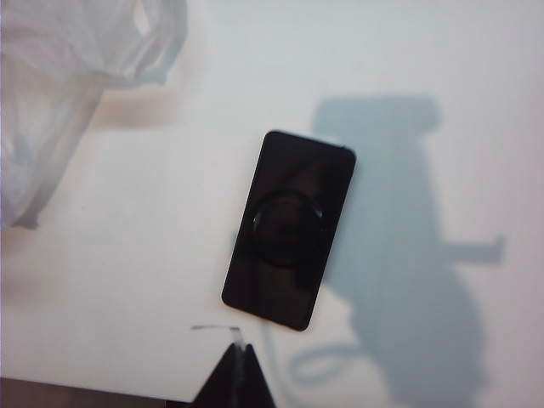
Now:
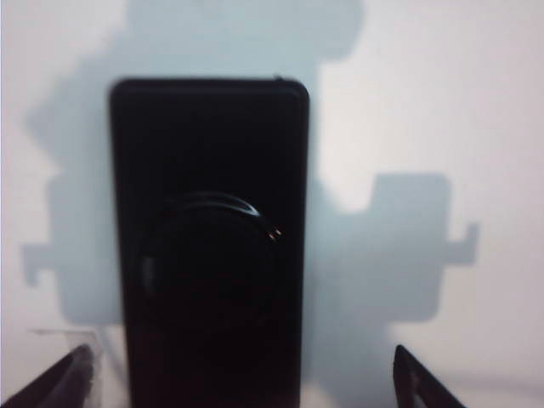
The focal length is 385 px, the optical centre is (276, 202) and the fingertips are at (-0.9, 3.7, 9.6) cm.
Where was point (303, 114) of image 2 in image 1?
[352, 165]
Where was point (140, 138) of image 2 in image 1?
[272, 157]
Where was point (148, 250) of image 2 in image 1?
[260, 209]
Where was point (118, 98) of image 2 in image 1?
[268, 138]
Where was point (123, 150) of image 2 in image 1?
[263, 160]
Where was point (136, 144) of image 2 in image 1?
[269, 159]
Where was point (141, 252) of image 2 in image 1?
[256, 210]
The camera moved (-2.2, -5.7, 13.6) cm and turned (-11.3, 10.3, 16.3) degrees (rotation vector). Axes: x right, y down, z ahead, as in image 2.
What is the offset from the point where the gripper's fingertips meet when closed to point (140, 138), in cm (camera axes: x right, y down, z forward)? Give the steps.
In image 1: (272, 157)
Lens distortion: small
Corrected for the turn = (272, 157) rotated by (11.3, -10.3, -16.3) degrees = (176, 90)
Parallax in y = 90 - 138 = -48 px
Pixels from centre = 90 - 202 = -112 px
Depth = (focal length * move down - pixels from centre * move ahead) / parallax = (385 * (-5.7) - (-112) * 13.6) / (-48) = (-2194.5 - (-1523.2)) / (-48) = -671.3 / (-48) = 14.0 cm
Right of the camera = (x - centre x) * depth / focal length = (140 - 276) * 14.0 / 385 = -4.9 cm
Down from the camera = (y - centre y) * depth / focal length = (138 - 202) * 14.0 / 385 = -2.3 cm
Offset = (right, down, depth) - fingertips = (-4.9, -2.3, 14.0) - (-0.9, 3.7, 9.6) = (-4.0, -6.0, 4.4) cm
Between the fingers? no
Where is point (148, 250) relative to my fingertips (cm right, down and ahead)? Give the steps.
In image 1: (260, 209)
Lens distortion: small
Corrected for the turn = (260, 209) rotated by (11.3, -10.3, -16.3) degrees = (181, 147)
Parallax in y = 147 - 250 = -103 px
Pixels from centre = 147 - 202 = -55 px
Depth = (focal length * move down - pixels from centre * move ahead) / parallax = (385 * (-5.7) - (-55) * 13.6) / (-103) = (-2194.5 - (-748)) / (-103) = -1446.5 / (-103) = 14.0 cm
Right of the camera = (x - centre x) * depth / focal length = (148 - 276) * 14.0 / 385 = -4.7 cm
Down from the camera = (y - centre y) * depth / focal length = (250 - 202) * 14.0 / 385 = 1.7 cm
Offset = (right, down, depth) - fingertips = (-4.7, 1.7, 14.0) - (-0.9, 3.7, 9.6) = (-3.8, -2.0, 4.4) cm
Between the fingers? no
